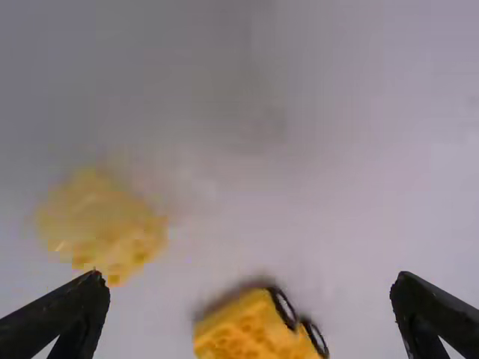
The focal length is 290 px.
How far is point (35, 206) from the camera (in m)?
0.129
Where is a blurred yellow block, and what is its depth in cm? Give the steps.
Location: (105, 229)
Edges: (52, 191), (146, 263)
Apparent span = sqrt((146 - 52)^2 + (263 - 191)^2) = 118 px
True span: about 5.2 cm
Depth = focal length * true span / apparent span = 290 * 5.2 / 118 = 12.8 cm
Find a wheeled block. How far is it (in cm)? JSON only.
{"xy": [254, 328], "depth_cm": 16.6}
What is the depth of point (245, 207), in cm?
15.1
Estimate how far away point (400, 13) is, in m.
0.119
